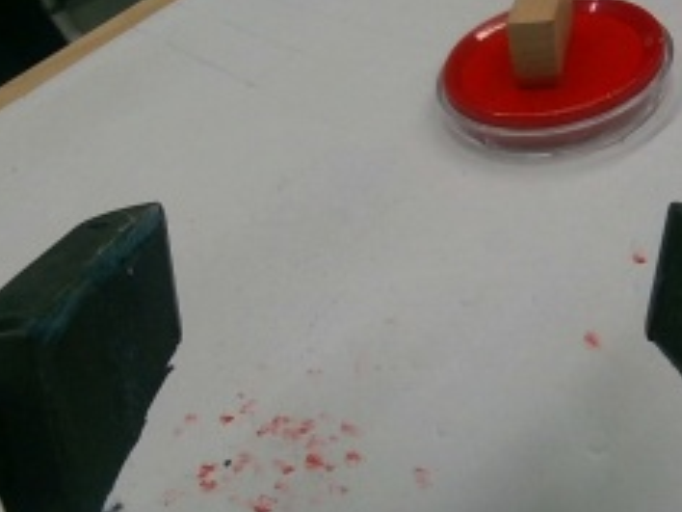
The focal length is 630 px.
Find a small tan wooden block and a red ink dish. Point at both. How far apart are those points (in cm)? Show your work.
Small tan wooden block: pixel (541, 13), depth ≈ 19.3 cm
Red ink dish: pixel (588, 111), depth ≈ 19.4 cm
Difference across the image ≈ 3.4 cm
Depth difference = 19.4 - 19.3 = 0.1 cm
Total distance = sqrt(difference across the image^2 + depth difference^2) = sqrt(3.4^2 + 0.1^2) = 3.4 cm
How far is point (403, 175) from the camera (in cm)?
22.0
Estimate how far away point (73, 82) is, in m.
0.360
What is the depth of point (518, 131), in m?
0.200
